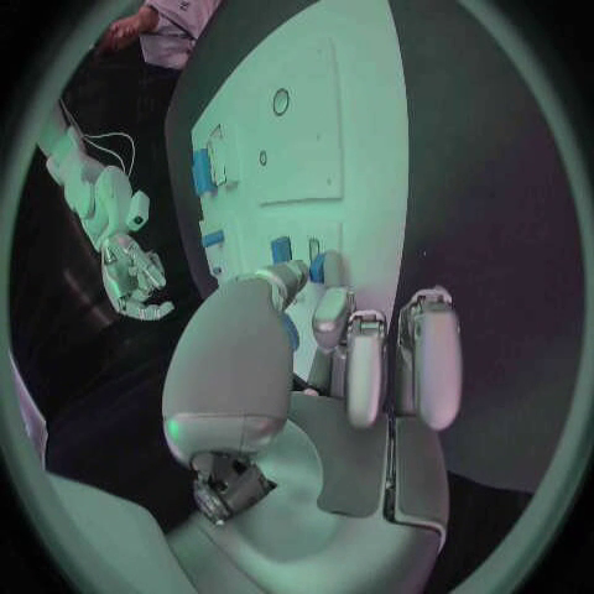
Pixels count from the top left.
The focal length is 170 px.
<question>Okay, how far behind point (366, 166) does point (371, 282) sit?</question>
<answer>3.0 centimetres</answer>
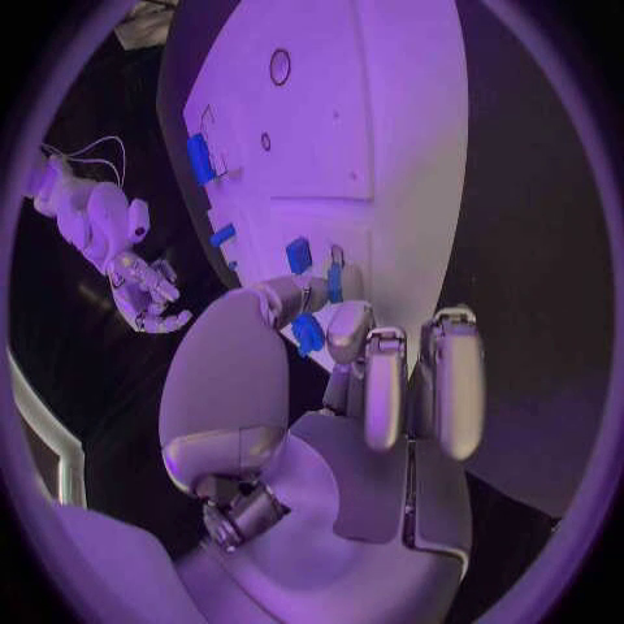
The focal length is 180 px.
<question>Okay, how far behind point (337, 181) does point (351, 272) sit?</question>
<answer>2.5 centimetres</answer>
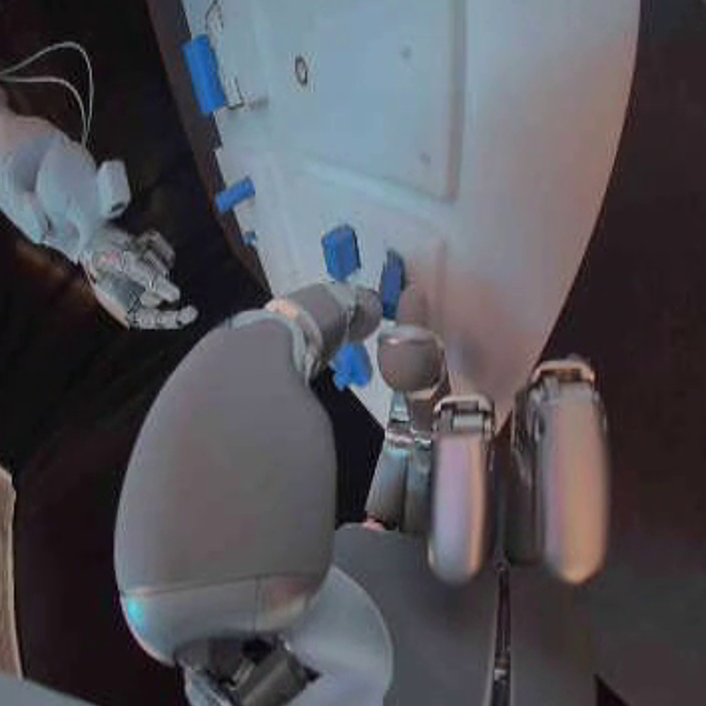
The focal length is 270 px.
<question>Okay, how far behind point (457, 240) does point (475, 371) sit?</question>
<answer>2.8 centimetres</answer>
